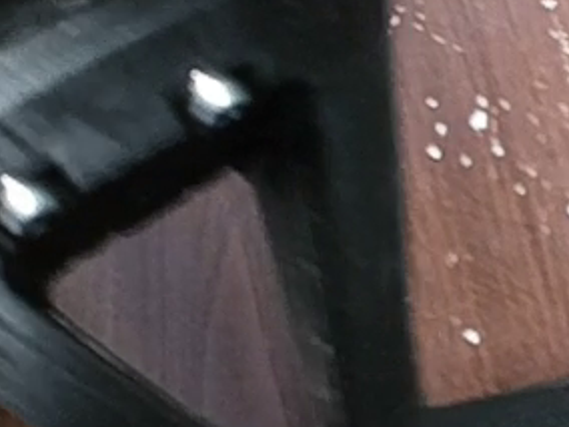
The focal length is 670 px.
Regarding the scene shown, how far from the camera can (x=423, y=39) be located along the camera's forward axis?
0.205m

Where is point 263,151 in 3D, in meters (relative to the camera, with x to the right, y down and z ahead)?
(-0.003, -0.007, 0.080)

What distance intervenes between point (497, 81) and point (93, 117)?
0.496 feet

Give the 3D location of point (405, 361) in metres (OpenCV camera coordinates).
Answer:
(0.014, 0.017, 0.075)

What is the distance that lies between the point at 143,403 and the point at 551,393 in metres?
0.088

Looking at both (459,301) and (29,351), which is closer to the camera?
(29,351)

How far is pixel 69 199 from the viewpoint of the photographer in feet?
0.199

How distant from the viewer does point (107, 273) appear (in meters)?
0.244

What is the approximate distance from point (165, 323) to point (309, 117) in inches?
6.44

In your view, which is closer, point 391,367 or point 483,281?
point 391,367

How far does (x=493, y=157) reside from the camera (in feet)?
0.587

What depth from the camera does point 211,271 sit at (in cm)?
21.8

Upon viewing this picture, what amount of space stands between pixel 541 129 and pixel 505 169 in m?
0.015

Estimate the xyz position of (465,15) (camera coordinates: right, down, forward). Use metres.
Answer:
(0.055, -0.063, 0.200)

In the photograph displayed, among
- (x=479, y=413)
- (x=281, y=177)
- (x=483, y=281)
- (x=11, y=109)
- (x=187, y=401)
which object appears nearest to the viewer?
(x=11, y=109)

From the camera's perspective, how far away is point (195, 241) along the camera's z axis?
0.739 ft

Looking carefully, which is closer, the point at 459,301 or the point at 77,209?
the point at 77,209

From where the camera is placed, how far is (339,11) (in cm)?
6.7

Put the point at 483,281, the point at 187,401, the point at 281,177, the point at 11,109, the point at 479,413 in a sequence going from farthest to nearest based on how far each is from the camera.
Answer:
1. the point at 187,401
2. the point at 483,281
3. the point at 479,413
4. the point at 281,177
5. the point at 11,109

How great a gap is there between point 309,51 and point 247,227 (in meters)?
0.150

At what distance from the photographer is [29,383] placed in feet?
0.199

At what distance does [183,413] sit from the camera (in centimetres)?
6.9
